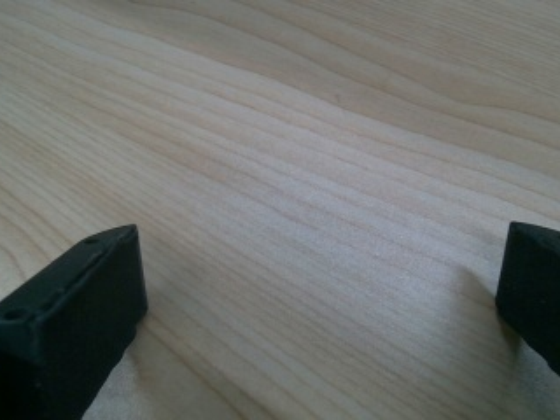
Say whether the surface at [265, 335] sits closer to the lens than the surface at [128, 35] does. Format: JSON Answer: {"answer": true}
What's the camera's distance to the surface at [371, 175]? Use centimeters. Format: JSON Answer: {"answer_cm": 11.7}
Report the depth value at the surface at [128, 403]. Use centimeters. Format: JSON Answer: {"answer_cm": 9.0}
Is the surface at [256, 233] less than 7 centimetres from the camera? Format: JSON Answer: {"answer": false}
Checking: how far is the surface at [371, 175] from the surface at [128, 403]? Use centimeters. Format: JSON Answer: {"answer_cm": 9.0}
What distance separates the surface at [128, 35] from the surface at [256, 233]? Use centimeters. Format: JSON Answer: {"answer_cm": 9.8}
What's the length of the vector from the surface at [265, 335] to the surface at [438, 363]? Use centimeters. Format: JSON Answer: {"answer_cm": 4.3}
